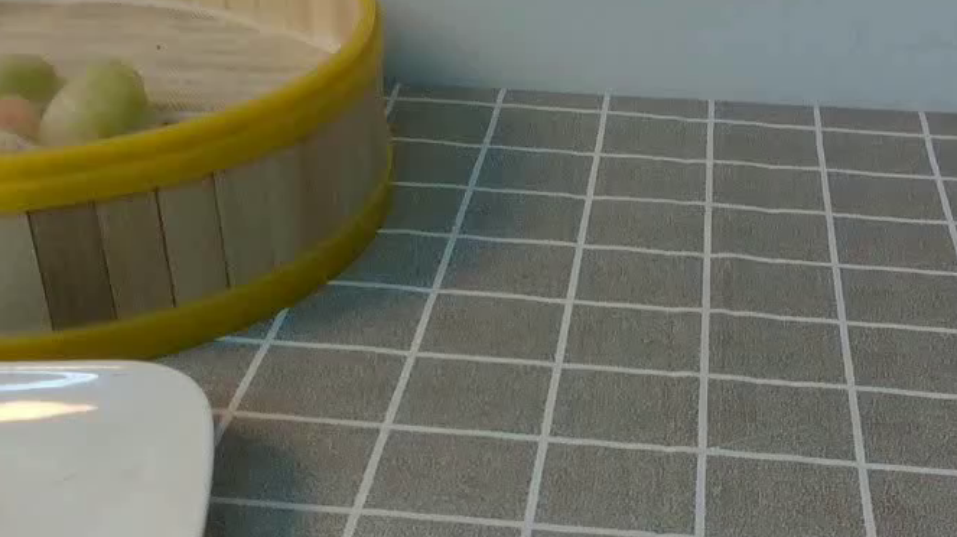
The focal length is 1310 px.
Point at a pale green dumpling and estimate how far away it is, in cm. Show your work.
Position in the image: (100, 107)
Edge pixels: (45, 111), (145, 90)
Span in pixels = √((145 - 45)² + (111 - 90)²) = 102 px
Real span ≈ 3.3 cm
Depth = focal length × real span / span in pixels = 1310 × 3.3 / 102 = 42.4 cm
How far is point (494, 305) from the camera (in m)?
0.44
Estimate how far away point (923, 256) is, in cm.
47.2
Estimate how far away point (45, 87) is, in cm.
46.3
